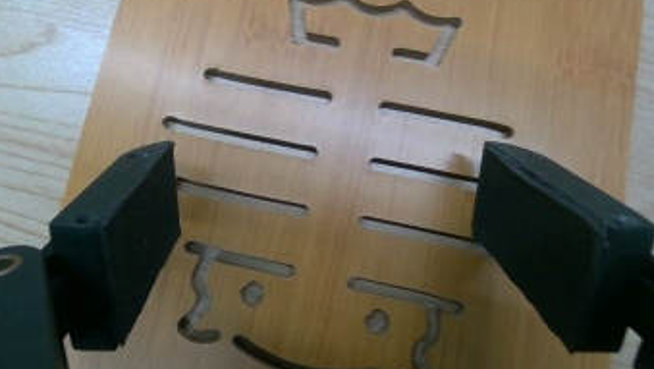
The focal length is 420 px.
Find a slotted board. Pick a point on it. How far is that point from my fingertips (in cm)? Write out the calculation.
Where the fingertips would meet: at (325, 165), depth: about 11.2 cm
Slotted board: at (535, 72), depth: about 11.2 cm
Forward = object depth - fingertip depth = 11.2 - 11.2 = 0.0 cm
Right of the fingertips: about 5.6 cm
Down from the fingertips: about -2.5 cm
Total distance = sqrt(forward^2 + right^2 + down^2) = sqrt(0.0^2 + 5.6^2 + (-2.5)^2) = 6.1 cm
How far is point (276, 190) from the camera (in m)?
0.110
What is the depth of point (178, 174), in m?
0.112
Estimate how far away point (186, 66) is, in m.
0.117
